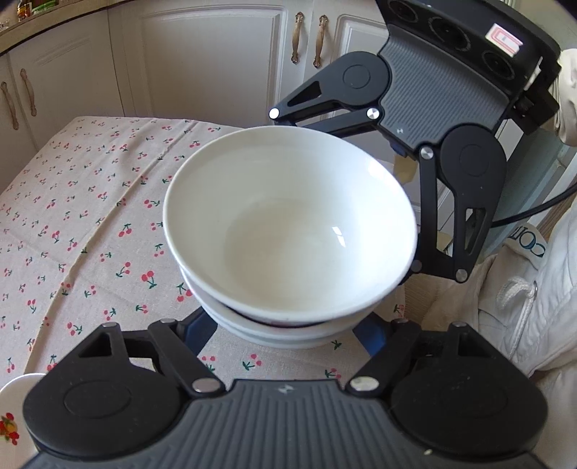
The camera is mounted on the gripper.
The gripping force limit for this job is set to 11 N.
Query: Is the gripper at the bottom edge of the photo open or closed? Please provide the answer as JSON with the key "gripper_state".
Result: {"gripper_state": "open"}
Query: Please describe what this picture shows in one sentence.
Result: A black robotic gripper reaching in from the upper right holds white bowlware above a table with a red-patterned pale cloth, while a second black gripper extends from the bottom edge and pale cabinets stand in the background.
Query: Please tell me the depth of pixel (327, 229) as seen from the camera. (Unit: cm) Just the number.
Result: 15.5
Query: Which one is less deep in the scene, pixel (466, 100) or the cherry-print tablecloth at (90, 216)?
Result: pixel (466, 100)
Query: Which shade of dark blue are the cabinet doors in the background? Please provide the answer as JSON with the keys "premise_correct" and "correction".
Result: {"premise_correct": false, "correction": "The cabinet doors are not dark blue; they are white or off-white."}
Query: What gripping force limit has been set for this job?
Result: 11 N
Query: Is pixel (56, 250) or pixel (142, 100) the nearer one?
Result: pixel (56, 250)
